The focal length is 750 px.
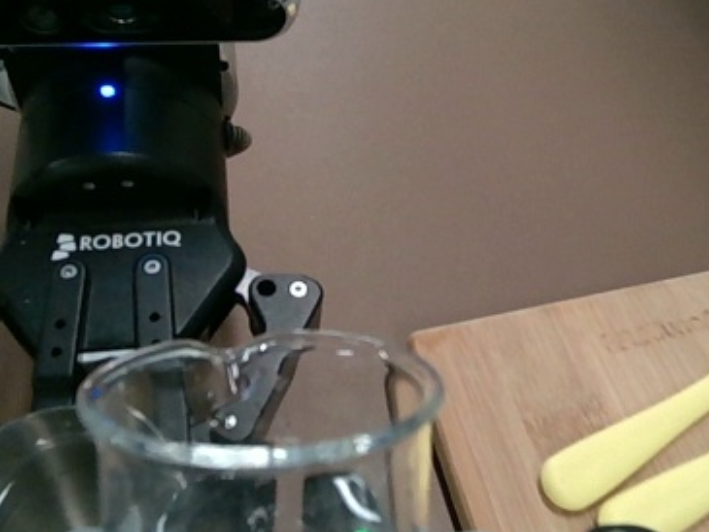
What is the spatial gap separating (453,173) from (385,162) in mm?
39

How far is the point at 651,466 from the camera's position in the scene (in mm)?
304

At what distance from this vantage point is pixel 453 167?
42.4 centimetres

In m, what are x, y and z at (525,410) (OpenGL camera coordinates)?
(0.071, -0.060, -0.319)

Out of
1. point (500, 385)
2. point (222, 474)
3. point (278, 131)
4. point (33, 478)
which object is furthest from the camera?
point (278, 131)

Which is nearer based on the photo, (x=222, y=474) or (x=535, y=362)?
(x=222, y=474)

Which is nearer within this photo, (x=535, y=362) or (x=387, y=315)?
(x=535, y=362)

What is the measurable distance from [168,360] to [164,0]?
82mm

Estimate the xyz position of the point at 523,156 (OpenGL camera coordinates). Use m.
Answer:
(0.097, 0.064, -0.431)

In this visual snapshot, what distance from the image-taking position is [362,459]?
0.110m

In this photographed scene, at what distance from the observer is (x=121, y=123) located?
205 millimetres

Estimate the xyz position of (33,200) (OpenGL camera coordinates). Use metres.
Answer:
(-0.091, 0.019, -0.211)

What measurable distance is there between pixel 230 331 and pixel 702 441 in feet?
0.646

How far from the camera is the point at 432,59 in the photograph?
0.479 m

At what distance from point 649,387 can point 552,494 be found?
70 mm

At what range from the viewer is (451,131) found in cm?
44.1

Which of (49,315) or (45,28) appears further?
(49,315)

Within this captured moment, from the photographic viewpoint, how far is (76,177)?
0.205 metres

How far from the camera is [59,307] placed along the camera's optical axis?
20.1 cm

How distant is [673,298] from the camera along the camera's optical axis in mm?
357

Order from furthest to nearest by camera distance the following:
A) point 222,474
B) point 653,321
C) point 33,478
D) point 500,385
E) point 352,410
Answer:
point 653,321
point 500,385
point 33,478
point 352,410
point 222,474

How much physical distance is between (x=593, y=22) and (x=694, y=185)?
0.502ft

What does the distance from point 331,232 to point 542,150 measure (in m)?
0.138
